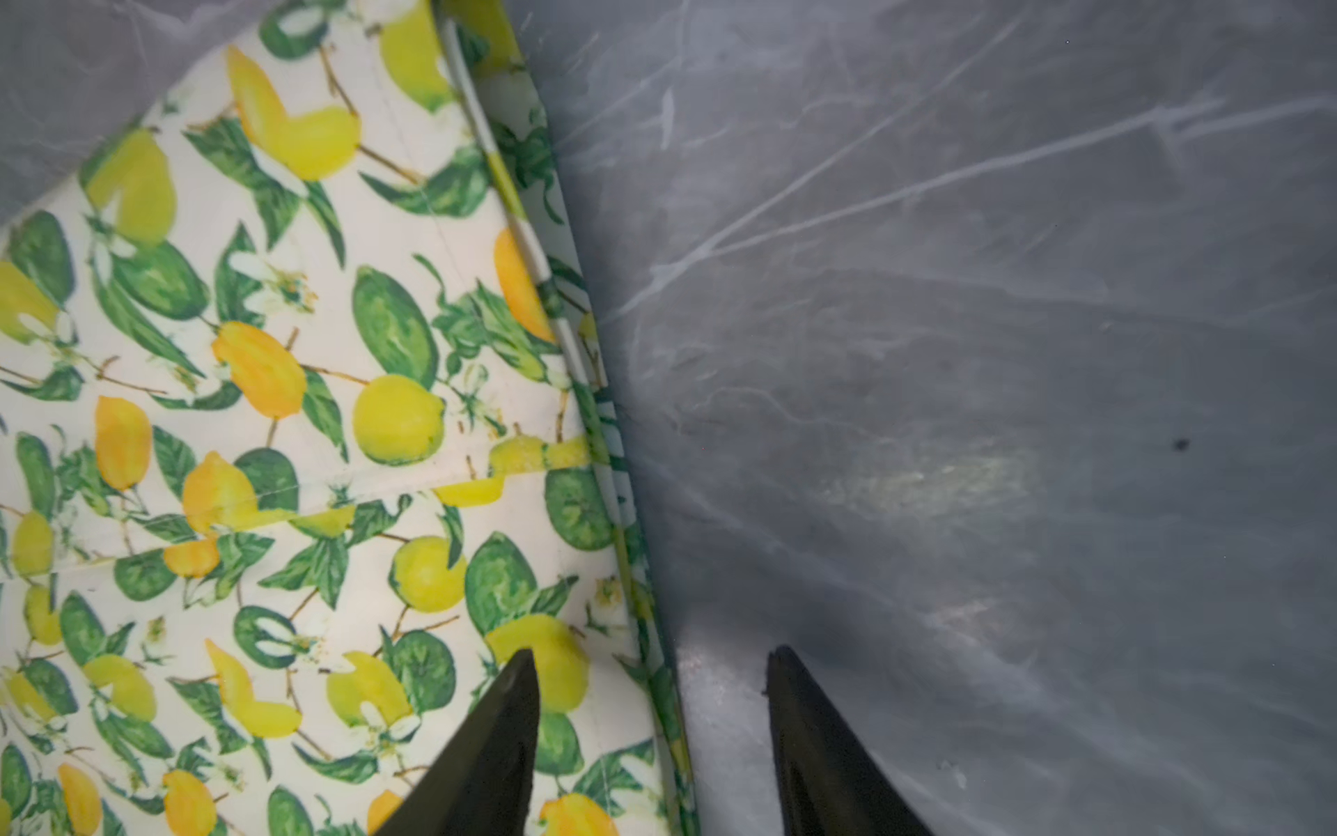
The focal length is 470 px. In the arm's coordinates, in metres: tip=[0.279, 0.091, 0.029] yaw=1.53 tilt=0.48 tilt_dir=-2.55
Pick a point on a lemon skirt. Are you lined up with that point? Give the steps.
Lemon skirt: pixel (317, 503)
Going straight down, the gripper lands at: (661, 643)
Gap right in the picture ≈ -0.085 m
Gap up in the picture ≈ 0.026 m
Picture right, in the arm's axes = (cos(yaw), sin(yaw)) = (cos(1.53), sin(1.53)) = (0.041, 0.999)
Picture up, in the arm's axes = (-sin(yaw), cos(yaw)) = (-0.999, 0.041)
Move = gap right × picture right + gap up × picture up = -0.085 × (0.041, 0.999) + 0.026 × (-0.999, 0.041) = (-0.029, -0.084) m
Goal = tip + move = (0.279, 0.091) + (-0.029, -0.084) = (0.250, 0.007) m
Length of the move = √((-0.029)² + (-0.084)²) = 0.089 m
Lined up (within 0.02 m)? 0.089 ≥ 0.02, so no
